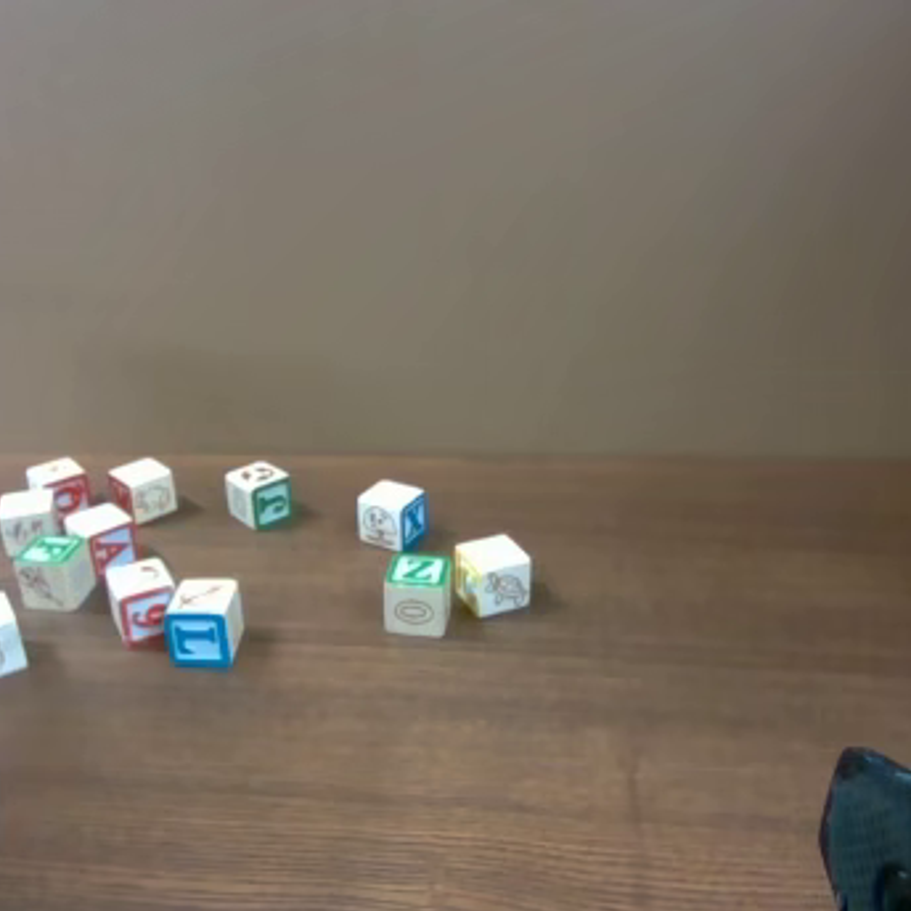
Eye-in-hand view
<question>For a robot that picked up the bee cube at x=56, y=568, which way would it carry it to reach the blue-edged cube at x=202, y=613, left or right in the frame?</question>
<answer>right</answer>
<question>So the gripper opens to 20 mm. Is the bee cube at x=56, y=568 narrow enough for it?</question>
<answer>no</answer>
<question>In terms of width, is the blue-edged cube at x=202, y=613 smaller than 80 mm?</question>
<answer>yes</answer>
